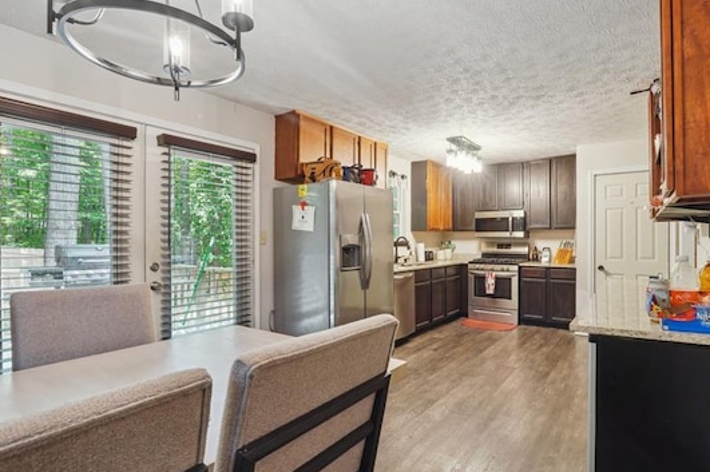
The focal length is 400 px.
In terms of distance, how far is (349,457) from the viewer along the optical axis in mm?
1047

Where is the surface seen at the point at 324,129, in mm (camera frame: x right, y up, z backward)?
(-280, 1011, -3845)

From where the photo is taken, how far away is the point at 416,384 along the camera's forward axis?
3.16m

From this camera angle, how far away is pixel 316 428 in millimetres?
884

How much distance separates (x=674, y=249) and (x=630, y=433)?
3.49 metres

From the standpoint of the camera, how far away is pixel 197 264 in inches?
124

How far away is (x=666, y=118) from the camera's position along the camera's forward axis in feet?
4.23

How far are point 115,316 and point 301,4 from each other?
1696 millimetres

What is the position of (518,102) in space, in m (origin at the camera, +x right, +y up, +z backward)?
(1.34, 1.09, -3.21)

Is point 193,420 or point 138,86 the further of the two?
point 138,86

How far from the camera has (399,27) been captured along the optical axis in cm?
216

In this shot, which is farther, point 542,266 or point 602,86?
point 542,266

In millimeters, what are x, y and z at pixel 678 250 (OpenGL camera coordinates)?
(3384, -155, -3943)

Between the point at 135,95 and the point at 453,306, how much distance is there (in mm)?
4401

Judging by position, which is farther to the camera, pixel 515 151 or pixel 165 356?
pixel 515 151

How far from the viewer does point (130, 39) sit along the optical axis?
2.37 m

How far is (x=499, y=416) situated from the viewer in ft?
8.38

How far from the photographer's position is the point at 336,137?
3985 mm

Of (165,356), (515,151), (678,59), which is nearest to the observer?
(678,59)

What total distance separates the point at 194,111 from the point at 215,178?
516 mm

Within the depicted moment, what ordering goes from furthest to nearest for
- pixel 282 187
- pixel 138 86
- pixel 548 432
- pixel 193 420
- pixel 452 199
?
pixel 452 199
pixel 282 187
pixel 138 86
pixel 548 432
pixel 193 420

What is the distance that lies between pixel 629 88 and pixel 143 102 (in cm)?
350

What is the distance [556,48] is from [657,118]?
2.42 feet
